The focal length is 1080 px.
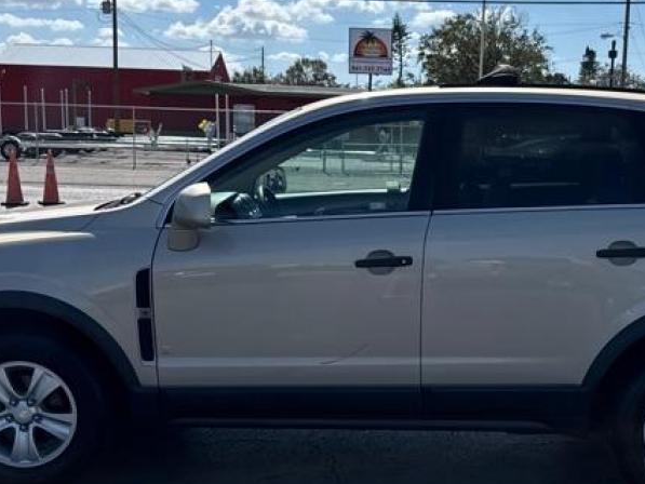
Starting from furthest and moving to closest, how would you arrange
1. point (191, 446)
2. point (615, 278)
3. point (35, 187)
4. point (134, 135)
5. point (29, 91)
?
point (29, 91) > point (134, 135) > point (35, 187) > point (191, 446) > point (615, 278)

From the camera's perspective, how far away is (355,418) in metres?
4.78

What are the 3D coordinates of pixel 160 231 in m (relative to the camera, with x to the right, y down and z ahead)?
(-0.70, -0.04, 4.78)

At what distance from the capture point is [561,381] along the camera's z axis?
464 centimetres

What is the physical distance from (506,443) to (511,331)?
1303 millimetres

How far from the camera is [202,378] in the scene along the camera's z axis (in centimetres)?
479

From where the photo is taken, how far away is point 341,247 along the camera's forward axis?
466 centimetres

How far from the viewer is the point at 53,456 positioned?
4.91 m

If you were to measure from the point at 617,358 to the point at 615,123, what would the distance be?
3.39 feet

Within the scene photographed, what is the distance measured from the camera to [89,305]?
479cm

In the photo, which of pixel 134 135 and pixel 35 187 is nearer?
pixel 35 187

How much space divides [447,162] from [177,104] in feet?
187

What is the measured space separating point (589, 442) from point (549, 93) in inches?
78.3

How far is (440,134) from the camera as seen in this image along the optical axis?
4.79 m

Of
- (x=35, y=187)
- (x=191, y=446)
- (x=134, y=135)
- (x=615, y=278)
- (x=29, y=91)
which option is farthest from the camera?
(x=29, y=91)

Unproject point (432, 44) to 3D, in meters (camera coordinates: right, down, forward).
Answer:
(6.53, -11.54, 64.31)

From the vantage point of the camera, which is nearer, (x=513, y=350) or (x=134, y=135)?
(x=513, y=350)

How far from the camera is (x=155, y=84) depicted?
213 feet

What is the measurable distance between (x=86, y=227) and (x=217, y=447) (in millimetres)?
1459

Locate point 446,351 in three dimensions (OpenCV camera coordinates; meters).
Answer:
(0.54, 0.48, 4.66)

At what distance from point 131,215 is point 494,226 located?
159cm

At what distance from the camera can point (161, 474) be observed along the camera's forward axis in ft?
17.2

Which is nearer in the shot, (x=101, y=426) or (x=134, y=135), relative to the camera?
(x=101, y=426)
